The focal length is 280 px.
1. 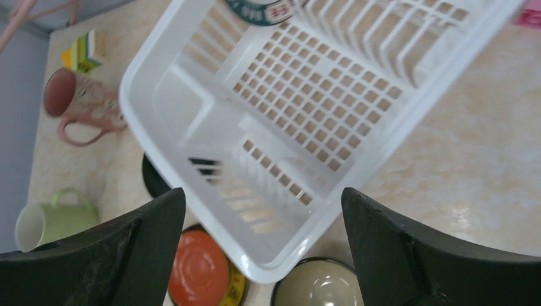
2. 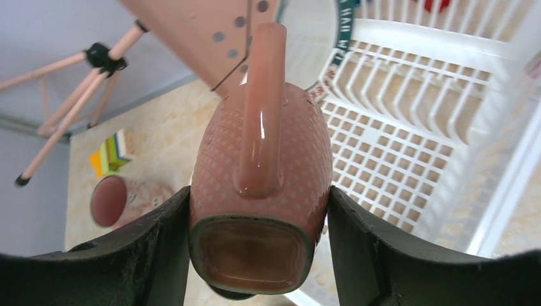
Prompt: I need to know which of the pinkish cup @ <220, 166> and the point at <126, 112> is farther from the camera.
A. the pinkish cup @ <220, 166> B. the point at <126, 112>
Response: B

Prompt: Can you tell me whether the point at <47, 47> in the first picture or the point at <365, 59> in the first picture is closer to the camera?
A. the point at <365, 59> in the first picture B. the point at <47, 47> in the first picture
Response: A

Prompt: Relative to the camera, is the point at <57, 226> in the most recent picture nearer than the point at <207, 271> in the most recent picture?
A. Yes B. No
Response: B

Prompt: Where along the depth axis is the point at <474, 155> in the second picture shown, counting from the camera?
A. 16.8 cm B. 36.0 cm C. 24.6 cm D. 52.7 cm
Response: B

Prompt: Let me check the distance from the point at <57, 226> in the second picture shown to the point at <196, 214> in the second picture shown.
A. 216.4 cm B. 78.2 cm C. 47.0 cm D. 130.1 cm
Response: B

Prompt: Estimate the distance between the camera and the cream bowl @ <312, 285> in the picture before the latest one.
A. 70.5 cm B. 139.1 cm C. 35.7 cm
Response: C

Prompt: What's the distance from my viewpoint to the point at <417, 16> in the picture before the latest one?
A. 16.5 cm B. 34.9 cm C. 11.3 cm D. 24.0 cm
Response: B

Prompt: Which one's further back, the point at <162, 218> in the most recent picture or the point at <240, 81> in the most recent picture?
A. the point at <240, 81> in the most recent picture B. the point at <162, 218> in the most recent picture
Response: A

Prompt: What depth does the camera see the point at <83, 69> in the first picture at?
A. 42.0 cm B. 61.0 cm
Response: B

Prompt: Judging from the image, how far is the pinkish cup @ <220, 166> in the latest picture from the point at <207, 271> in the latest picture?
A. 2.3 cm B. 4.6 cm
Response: B

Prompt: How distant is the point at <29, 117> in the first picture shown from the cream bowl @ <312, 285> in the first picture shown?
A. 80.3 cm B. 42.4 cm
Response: A

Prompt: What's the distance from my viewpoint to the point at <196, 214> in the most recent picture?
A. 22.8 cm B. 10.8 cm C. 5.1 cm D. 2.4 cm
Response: B

